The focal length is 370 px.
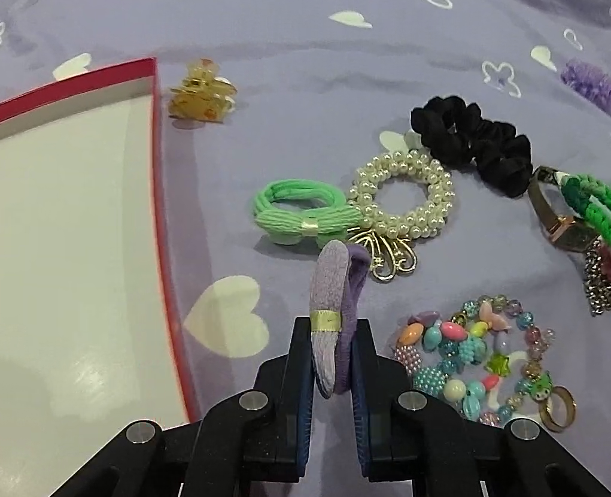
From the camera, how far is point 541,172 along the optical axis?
0.216 m

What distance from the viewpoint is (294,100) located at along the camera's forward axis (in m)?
0.229

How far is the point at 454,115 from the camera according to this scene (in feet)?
0.670

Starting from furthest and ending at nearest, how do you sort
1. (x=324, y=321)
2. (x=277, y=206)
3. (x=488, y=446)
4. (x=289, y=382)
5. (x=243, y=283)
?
(x=277, y=206) → (x=243, y=283) → (x=324, y=321) → (x=289, y=382) → (x=488, y=446)

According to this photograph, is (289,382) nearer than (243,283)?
Yes

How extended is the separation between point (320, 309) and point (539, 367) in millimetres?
121

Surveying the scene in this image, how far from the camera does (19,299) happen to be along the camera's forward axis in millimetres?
150

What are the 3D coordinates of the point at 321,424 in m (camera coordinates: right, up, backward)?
(0.006, -0.070, -0.135)

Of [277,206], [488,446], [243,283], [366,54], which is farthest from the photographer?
[366,54]

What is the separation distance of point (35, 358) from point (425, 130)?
242 millimetres

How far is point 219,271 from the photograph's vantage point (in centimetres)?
16.8

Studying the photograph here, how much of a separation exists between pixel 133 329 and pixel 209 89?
0.484 ft

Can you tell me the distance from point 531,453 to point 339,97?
0.747ft

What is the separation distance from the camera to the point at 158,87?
21.4cm

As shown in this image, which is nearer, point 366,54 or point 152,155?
point 152,155

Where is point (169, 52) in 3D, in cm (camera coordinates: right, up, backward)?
(-10.9, 15.2, -24.7)

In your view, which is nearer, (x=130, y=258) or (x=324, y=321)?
(x=324, y=321)

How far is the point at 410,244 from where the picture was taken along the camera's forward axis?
0.598 ft

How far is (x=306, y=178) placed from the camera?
0.199m

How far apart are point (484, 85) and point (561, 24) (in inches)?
11.99

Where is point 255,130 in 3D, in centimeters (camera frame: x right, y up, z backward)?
(-3.1, 7.1, -21.6)

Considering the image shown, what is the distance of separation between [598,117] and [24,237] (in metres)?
0.477

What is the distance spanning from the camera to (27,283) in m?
0.155
